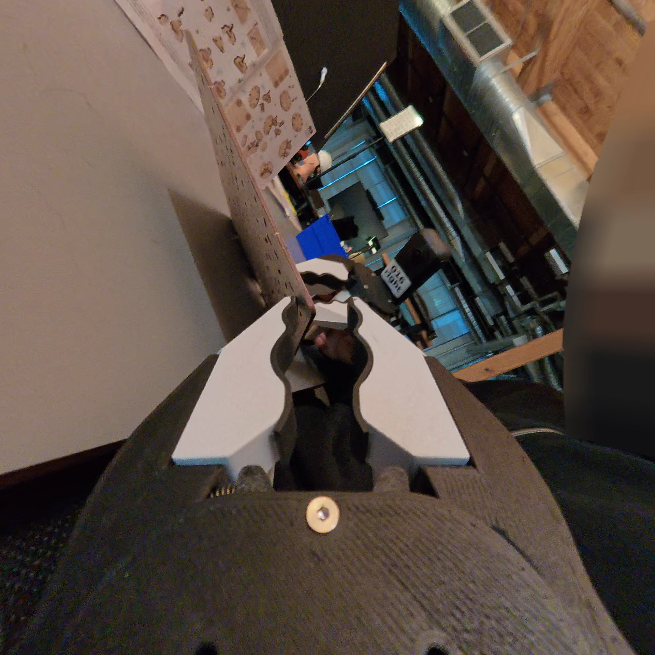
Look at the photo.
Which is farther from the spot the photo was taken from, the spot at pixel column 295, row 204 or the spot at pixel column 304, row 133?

the spot at pixel column 295, row 204

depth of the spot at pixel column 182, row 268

18.9 centimetres

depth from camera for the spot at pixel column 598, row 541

18.5 centimetres

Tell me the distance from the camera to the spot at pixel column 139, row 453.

6.4 centimetres

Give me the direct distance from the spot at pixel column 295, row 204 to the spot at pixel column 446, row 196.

342.8 centimetres

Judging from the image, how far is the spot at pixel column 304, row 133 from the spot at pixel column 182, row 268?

53.9 centimetres

